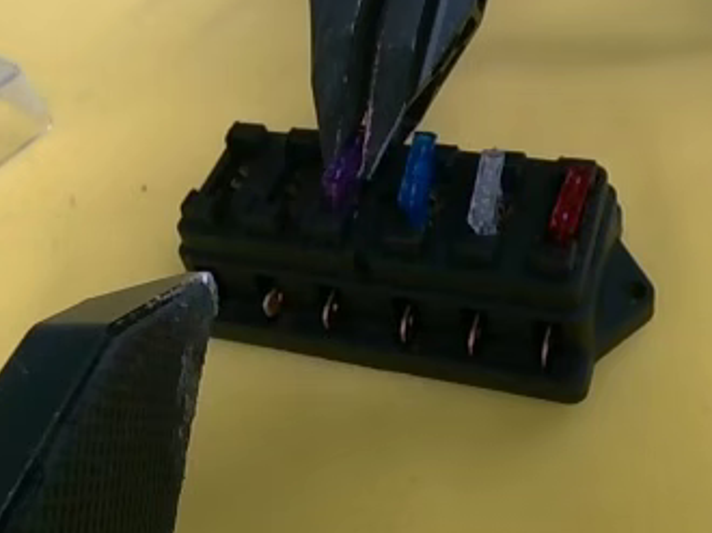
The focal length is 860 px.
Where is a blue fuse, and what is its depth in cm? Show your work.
Position in the image: (419, 169)
Edges: (411, 225), (422, 133)
Apparent span = sqrt((422 - 411)^2 + (225 - 133)^2) = 93 px
True span ≈ 1.9 cm
Distance from the camera = focal length * true span / apparent span = 860 * 1.9 / 93 = 17.6 cm
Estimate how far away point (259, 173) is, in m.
0.178
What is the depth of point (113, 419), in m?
0.073
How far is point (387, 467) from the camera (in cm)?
17.1
